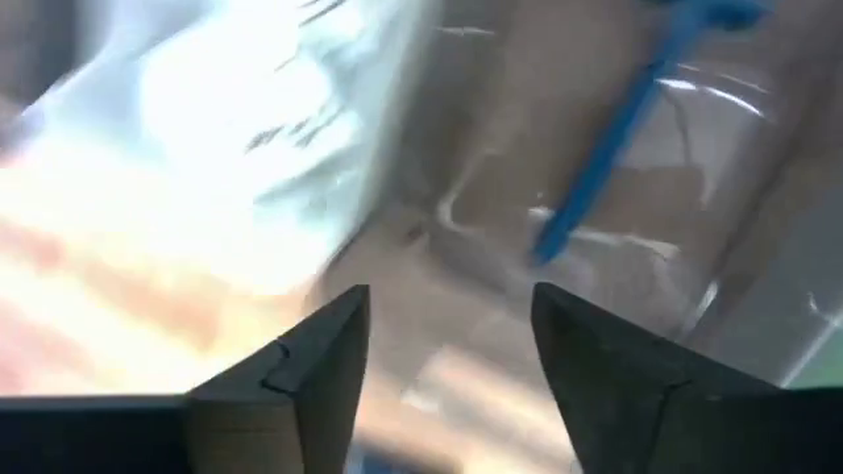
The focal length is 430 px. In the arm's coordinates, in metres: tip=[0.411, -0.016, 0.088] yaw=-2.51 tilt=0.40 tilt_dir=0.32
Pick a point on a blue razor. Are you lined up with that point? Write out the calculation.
Blue razor: at (619, 138)
Where the gripper would land: (520, 233)
Offset right in the image ≈ 0.037 m
Offset up in the image ≈ 0.041 m
Image right, in the arm's axes = (cos(yaw), sin(yaw)) = (cos(-2.51), sin(-2.51)) = (-0.807, -0.590)
Image up, in the arm's axes = (-sin(yaw), cos(yaw)) = (0.590, -0.807)
Move = offset right × image right + offset up × image up = 0.037 × (-0.807, -0.590) + 0.041 × (0.590, -0.807) = (-0.006, -0.055) m
Goal = tip + move = (0.411, -0.016) + (-0.006, -0.055) = (0.405, -0.071) m
Distance to move = √((-0.006)² + (-0.055)²) = 0.055 m
Lined up (within 0.02 m)? 0.055 ≥ 0.02, so no
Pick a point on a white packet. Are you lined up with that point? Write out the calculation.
White packet: at (275, 119)
Where the gripper would land: (520, 233)
Offset right in the image ≈ -0.088 m
Offset up in the image ≈ 0.048 m
Image right, in the arm's axes = (cos(yaw), sin(yaw)) = (cos(-2.51), sin(-2.51)) = (-0.807, -0.590)
Image up, in the arm's axes = (-sin(yaw), cos(yaw)) = (0.590, -0.807)
Move = offset right × image right + offset up × image up = -0.088 × (-0.807, -0.590) + 0.048 × (0.590, -0.807) = (0.099, 0.013) m
Goal = tip + move = (0.411, -0.016) + (0.099, 0.013) = (0.510, -0.003) m
Distance to move = √(0.099² + 0.013²) = 0.100 m
Lined up (within 0.02 m)? 0.100 ≥ 0.02, so no
